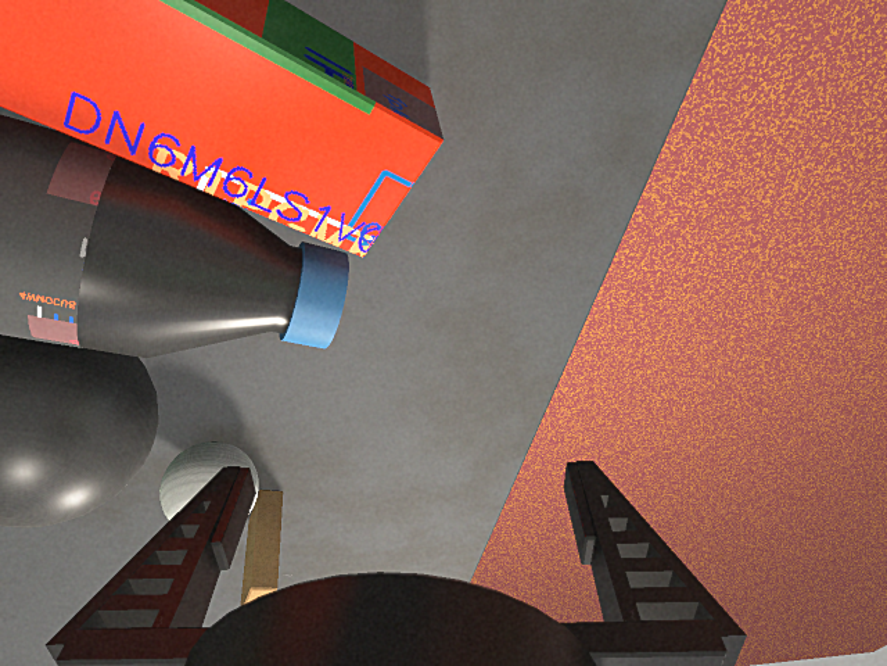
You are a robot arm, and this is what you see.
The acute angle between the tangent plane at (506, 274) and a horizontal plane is 0 degrees.
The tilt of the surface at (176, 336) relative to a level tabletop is 26 degrees.
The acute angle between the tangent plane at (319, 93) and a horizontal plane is 0 degrees.
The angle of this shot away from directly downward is 46 degrees.
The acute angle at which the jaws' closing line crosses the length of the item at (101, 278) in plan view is 25 degrees.
